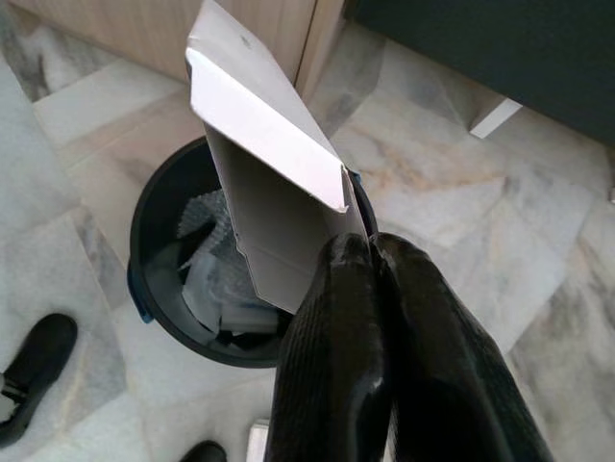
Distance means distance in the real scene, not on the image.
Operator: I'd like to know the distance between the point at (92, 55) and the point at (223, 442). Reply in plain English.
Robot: I get 74.8 centimeters.
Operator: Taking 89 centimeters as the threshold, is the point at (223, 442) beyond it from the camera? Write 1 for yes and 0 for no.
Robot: 0
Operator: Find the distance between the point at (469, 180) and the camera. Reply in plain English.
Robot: I'd estimate 86.1 centimeters.
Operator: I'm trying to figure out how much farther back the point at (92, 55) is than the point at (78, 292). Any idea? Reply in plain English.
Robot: Estimated 10.3 centimeters.
